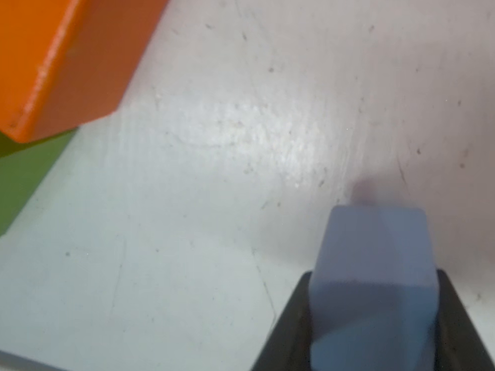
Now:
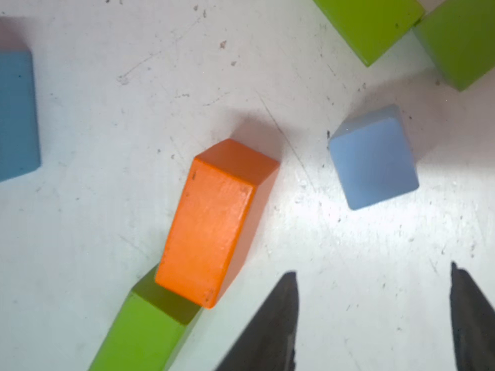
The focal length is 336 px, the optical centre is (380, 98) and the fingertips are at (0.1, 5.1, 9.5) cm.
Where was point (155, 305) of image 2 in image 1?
out of view
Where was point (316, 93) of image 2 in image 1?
out of view
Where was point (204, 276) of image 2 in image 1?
[10, 82]
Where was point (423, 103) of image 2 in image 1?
out of view
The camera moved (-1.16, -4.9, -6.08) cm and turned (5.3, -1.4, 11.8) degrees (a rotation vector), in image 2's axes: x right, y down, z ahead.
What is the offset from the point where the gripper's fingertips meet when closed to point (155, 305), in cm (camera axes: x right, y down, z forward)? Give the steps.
Match in image 1: out of view, so can't triangulate
Depth by eye ≈ 14.9 cm
Right of the camera ≈ -10.0 cm
Down from the camera ≈ 8.6 cm
Offset = (right, down, depth) - fingertips = (-10.0, 8.6, 14.9) - (0.1, 5.1, 9.5) = (-10.1, 3.5, 5.4) cm
Would the fingertips close on that exact spot? no
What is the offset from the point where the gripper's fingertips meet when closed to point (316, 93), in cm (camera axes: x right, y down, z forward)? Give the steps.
Match in image 1: out of view, so can't triangulate
Depth by eye ≈ 16.1 cm
Right of the camera = (x - centre x) · depth / focal length = (316 - 380) · 16.1 / 336 = -3.1 cm
Down from the camera = (y - centre y) · depth / focal length = (93 - 98) · 16.1 / 336 = -0.2 cm
Offset = (right, down, depth) - fingertips = (-3.1, -0.2, 16.1) - (0.1, 5.1, 9.5) = (-3.2, -5.3, 6.6) cm
Would the fingertips close on that exact spot? no
